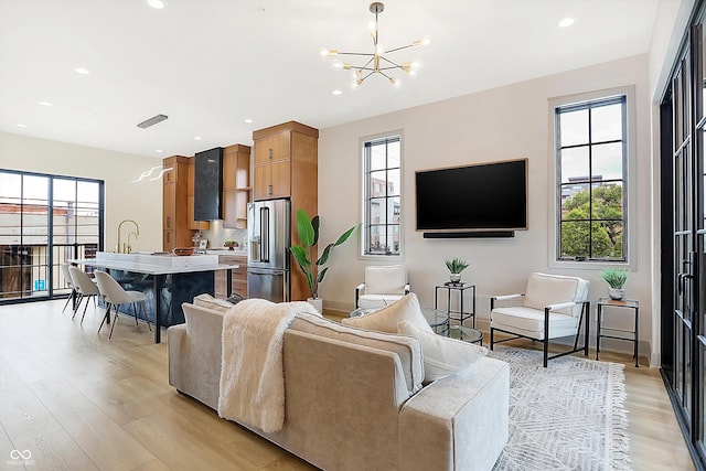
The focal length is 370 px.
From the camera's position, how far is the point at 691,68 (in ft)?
6.76

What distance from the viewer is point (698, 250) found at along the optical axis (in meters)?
2.00

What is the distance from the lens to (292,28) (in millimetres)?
3111

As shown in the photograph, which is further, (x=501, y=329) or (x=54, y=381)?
(x=501, y=329)

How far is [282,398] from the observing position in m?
1.82

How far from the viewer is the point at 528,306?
3.85 m

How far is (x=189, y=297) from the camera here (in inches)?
185

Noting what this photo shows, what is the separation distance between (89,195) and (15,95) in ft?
9.88

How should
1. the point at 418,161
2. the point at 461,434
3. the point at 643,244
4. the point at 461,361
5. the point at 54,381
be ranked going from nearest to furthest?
the point at 461,434 < the point at 461,361 < the point at 54,381 < the point at 643,244 < the point at 418,161

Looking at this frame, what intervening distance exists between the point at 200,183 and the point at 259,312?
20.8 ft

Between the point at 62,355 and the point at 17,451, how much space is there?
6.14 feet

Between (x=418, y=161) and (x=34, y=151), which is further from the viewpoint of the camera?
(x=34, y=151)

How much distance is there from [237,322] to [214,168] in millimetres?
5948

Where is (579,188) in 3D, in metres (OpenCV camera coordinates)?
(2.45, -0.51, 3.97)

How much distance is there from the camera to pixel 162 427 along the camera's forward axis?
2.22 meters

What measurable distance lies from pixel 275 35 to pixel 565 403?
12.1 feet

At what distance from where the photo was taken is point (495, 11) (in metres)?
2.87

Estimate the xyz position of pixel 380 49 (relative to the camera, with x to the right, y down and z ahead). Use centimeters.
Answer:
(20, -140, 275)

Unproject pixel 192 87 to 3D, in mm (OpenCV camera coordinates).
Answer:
(-1901, -1751, 4355)

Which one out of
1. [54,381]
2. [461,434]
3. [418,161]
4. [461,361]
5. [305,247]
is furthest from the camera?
[305,247]

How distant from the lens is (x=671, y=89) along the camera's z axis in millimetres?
2895

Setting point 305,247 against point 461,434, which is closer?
point 461,434

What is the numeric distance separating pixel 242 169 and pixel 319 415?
609 centimetres
